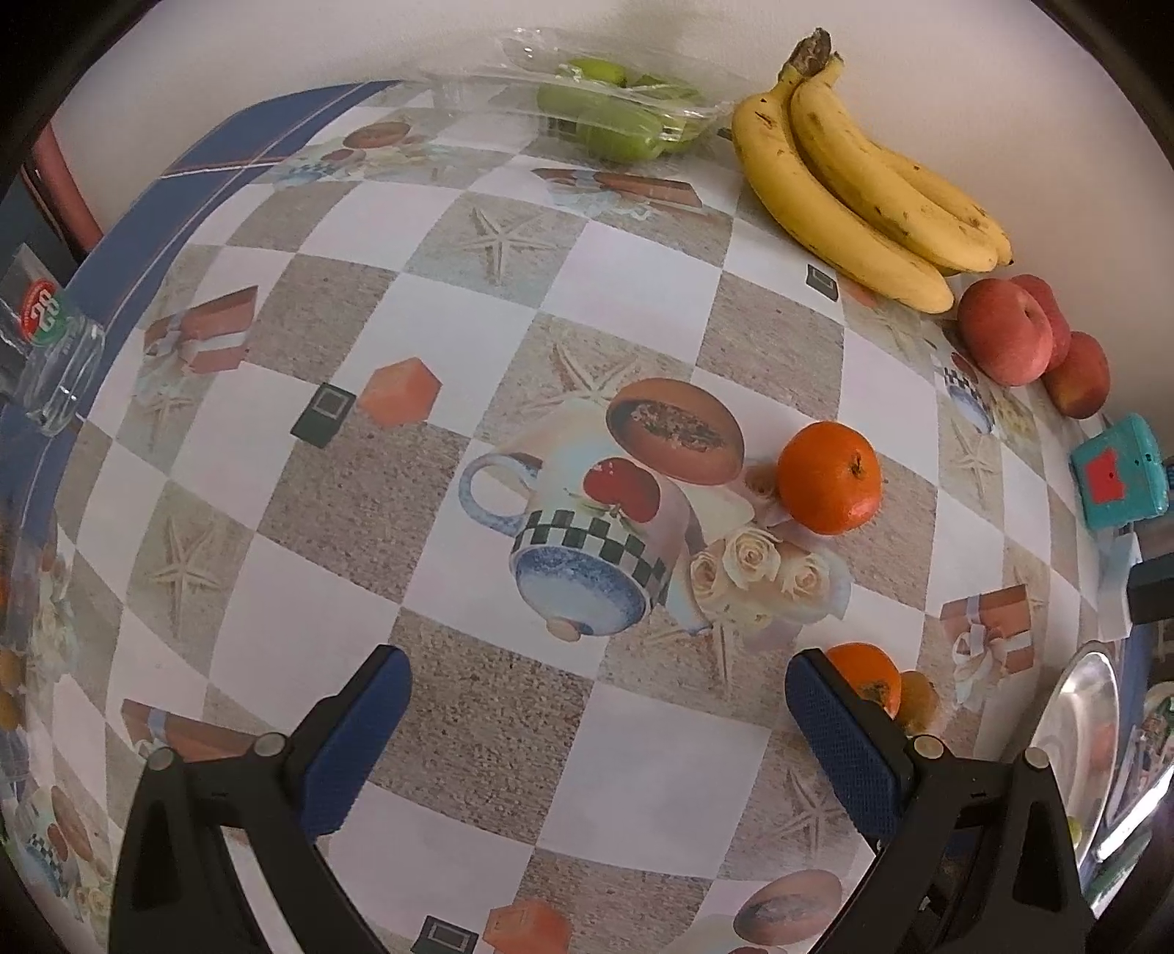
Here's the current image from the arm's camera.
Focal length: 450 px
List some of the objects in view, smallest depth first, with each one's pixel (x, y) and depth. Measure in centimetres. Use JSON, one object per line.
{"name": "orange fruit", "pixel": [873, 676], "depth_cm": 11.8}
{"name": "orange fruit", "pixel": [919, 698], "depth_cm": 12.8}
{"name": "orange fruit", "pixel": [829, 478], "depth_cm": 13.3}
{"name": "yellow banana bunch", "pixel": [806, 186], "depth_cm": 17.4}

